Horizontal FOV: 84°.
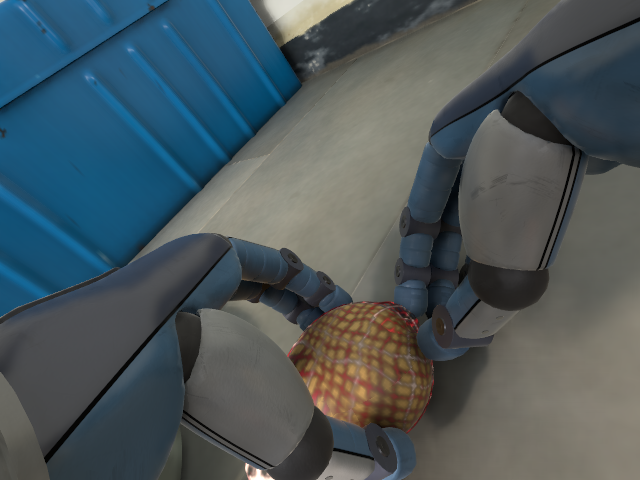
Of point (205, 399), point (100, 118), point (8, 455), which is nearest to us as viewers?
point (8, 455)

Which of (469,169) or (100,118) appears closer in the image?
(469,169)

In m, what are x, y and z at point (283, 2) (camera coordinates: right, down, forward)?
(-0.069, -0.451, 0.675)

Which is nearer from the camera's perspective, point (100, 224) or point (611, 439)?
point (611, 439)

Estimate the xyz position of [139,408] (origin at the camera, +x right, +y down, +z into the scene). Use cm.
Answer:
(-3.0, 2.8, 5.9)

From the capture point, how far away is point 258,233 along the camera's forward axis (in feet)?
1.179

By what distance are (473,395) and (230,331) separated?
4.30 inches

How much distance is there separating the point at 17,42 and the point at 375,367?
59.6cm

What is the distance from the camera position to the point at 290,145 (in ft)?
1.665

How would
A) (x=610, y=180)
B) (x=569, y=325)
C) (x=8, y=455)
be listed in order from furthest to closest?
1. (x=610, y=180)
2. (x=569, y=325)
3. (x=8, y=455)

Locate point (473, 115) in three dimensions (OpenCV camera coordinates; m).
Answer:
(0.041, -0.034, 0.096)

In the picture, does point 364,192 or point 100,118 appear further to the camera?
point 100,118

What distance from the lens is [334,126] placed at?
0.458 meters

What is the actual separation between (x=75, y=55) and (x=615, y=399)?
2.128ft

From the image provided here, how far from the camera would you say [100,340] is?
6.0cm

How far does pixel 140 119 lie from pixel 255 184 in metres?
0.233

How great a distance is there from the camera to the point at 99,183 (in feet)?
1.701

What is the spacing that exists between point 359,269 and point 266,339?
152mm

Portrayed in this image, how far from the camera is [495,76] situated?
3.42 inches

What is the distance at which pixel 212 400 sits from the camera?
73 millimetres

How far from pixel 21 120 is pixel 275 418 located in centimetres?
56.9

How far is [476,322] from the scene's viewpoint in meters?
0.100

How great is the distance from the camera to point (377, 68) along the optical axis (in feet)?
1.750
